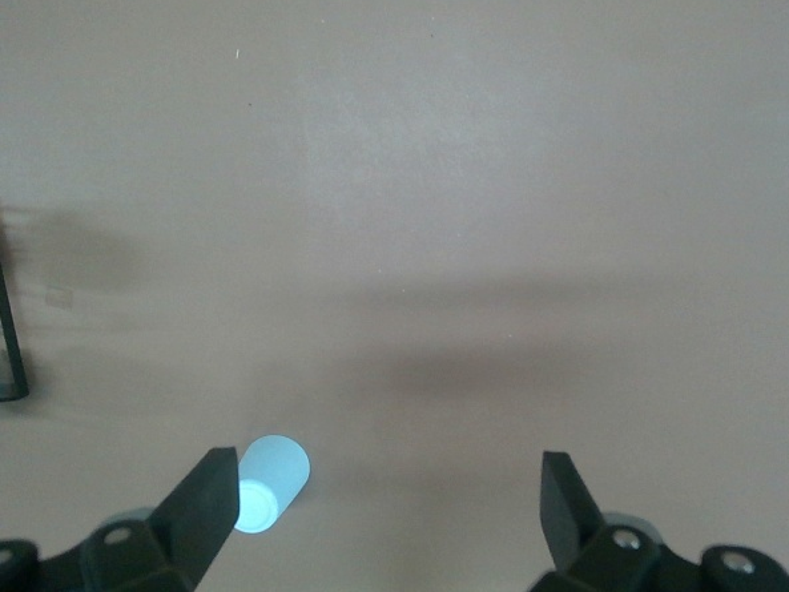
find the forward offset of the light blue cup from the fingertips along the gripper's axis
Reply in plain English. Depth-wise, along the approach, the light blue cup lies in front of the fingers by 35.0 cm.
Please report the left/right offset of the light blue cup from the gripper. Reply in plain English. To line the gripper up with the light blue cup, it needs to move 14.7 cm left.
